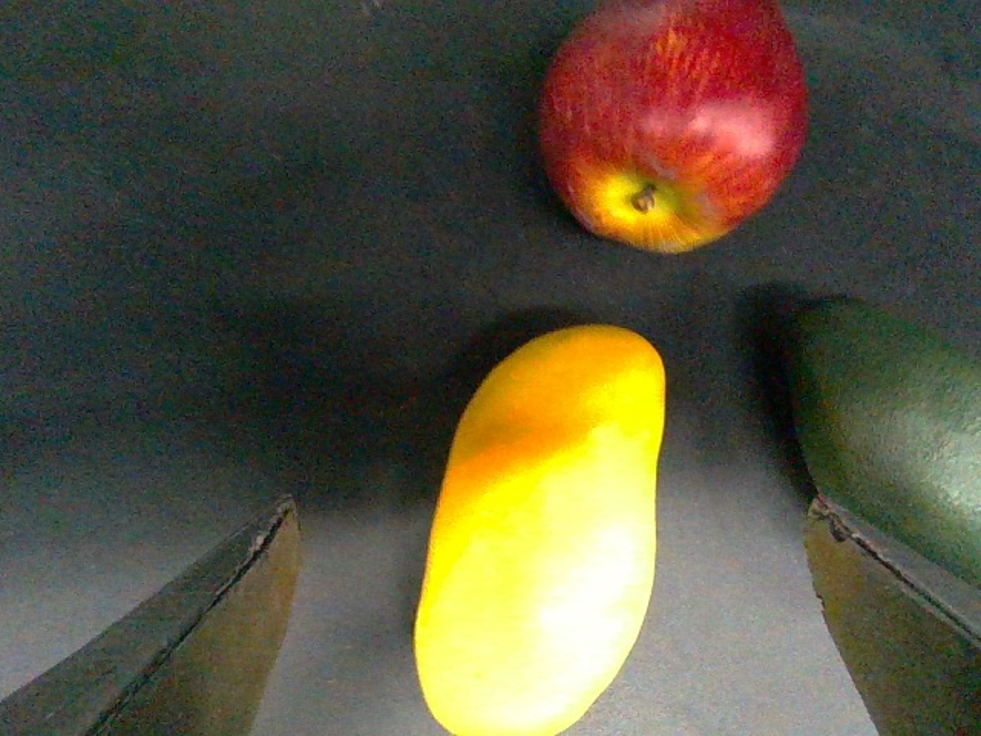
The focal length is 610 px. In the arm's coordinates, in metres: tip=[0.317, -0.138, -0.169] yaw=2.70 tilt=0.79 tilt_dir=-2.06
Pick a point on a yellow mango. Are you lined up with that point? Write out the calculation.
Yellow mango: pixel (544, 529)
Spot straight below the gripper: (514, 520)
Gap right in the image: about 0.007 m
Gap up in the image: about -0.002 m
Image right, in the arm's axes = (cos(yaw), sin(yaw)) = (cos(2.70), sin(2.70)) = (-0.904, 0.427)
Image up, in the arm's axes = (-sin(yaw), cos(yaw)) = (-0.427, -0.904)
Move = gap right * image right + gap up * image up = 0.007 * (-0.904, 0.427) + (-0.002) * (-0.427, -0.904) = (-0.005, 0.005) m
Target = tip + move = (0.317, -0.138) + (-0.005, 0.005) = (0.312, -0.133) m
Length of the move = sqrt((-0.005)^2 + 0.005^2) = 0.007 m
Lined up (within 0.02 m)? 0.007 < 0.02, so yes
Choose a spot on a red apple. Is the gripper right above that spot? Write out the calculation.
Red apple: pixel (675, 115)
Spot straight below the gripper: (514, 520)
Gap right in the image: about 0.035 m
Gap up in the image: about 0.093 m
Image right, in the arm's axes = (cos(yaw), sin(yaw)) = (cos(2.70), sin(2.70)) = (-0.904, 0.427)
Image up, in the arm's axes = (-sin(yaw), cos(yaw)) = (-0.427, -0.904)
Move = gap right * image right + gap up * image up = 0.035 * (-0.904, 0.427) + 0.093 * (-0.427, -0.904) = (-0.071, -0.069) m
Target = tip + move = (0.317, -0.138) + (-0.071, -0.069) = (0.246, -0.207) m
Length of the move = sqrt((-0.071)^2 + (-0.069)^2) = 0.099 m
Lined up (within 0.02 m)? 0.099 >= 0.02, so no
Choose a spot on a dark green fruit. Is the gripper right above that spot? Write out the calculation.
Dark green fruit: pixel (889, 422)
Spot straight below the gripper: (514, 520)
Gap right in the image: about 0.098 m
Gap up in the image: about 0.026 m
Image right, in the arm's axes = (cos(yaw), sin(yaw)) = (cos(2.70), sin(2.70)) = (-0.904, 0.427)
Image up, in the arm's axes = (-sin(yaw), cos(yaw)) = (-0.427, -0.904)
Move = gap right * image right + gap up * image up = 0.098 * (-0.904, 0.427) + 0.026 * (-0.427, -0.904) = (-0.100, 0.018) m
Target = tip + move = (0.317, -0.138) + (-0.100, 0.018) = (0.217, -0.120) m
Length of the move = sqrt((-0.100)^2 + 0.018^2) = 0.102 m
Lined up (within 0.02 m)? 0.102 >= 0.02, so no
